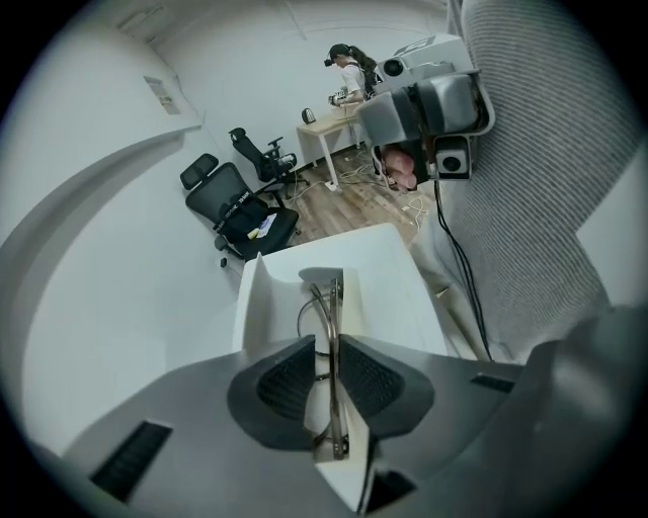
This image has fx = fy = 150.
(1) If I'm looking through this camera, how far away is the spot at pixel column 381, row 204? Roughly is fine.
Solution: Close to 1.6 metres.
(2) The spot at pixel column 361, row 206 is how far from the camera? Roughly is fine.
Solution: Somewhere near 1.6 metres.
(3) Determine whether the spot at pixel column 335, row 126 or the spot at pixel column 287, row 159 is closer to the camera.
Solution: The spot at pixel column 335, row 126 is closer to the camera.
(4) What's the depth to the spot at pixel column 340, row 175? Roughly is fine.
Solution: Depth: 2.1 metres.
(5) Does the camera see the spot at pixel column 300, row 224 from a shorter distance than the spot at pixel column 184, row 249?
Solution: no
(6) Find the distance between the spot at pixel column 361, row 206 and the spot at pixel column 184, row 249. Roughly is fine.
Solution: 1.7 metres or so.
